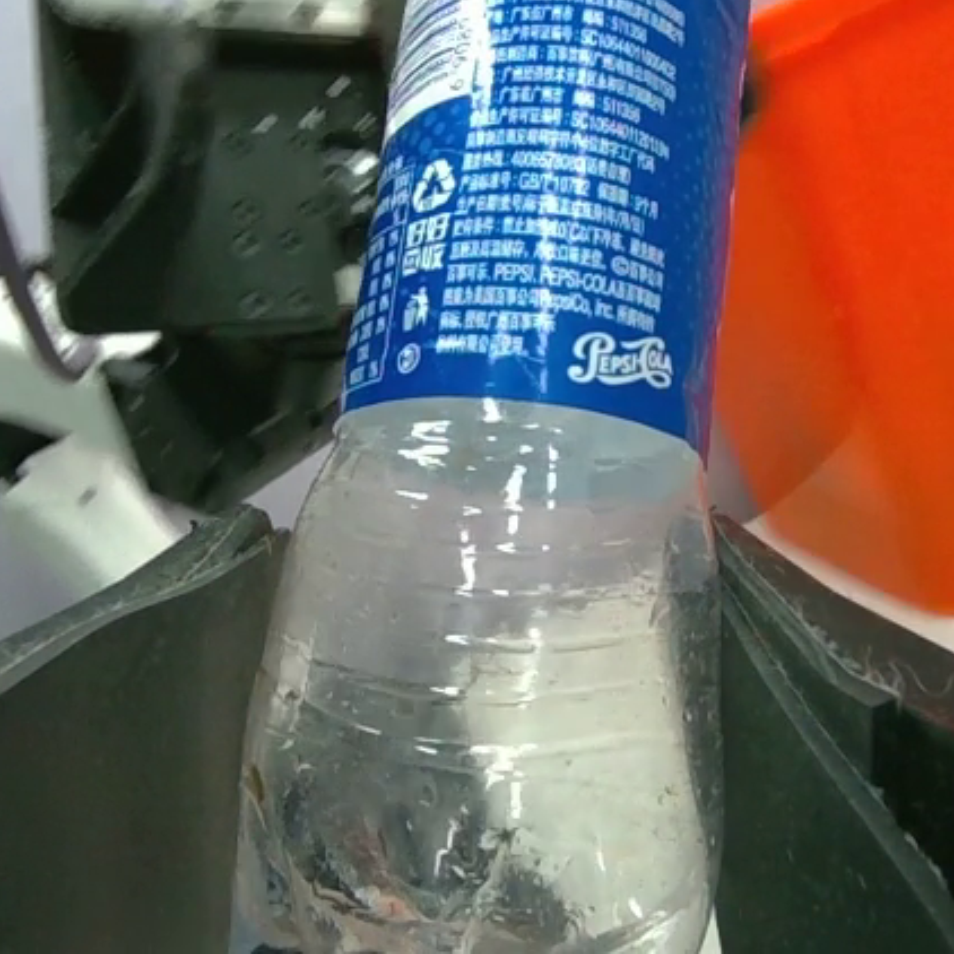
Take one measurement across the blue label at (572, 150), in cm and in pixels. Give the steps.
Physical span ~ 4.6 cm
Edges: (391, 129), (732, 169)
Apparent span = sqrt((732 - 391)**2 + (169 - 129)**2) = 343 px
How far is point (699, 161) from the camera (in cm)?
12.6
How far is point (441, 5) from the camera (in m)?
0.13
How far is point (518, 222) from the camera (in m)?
0.12
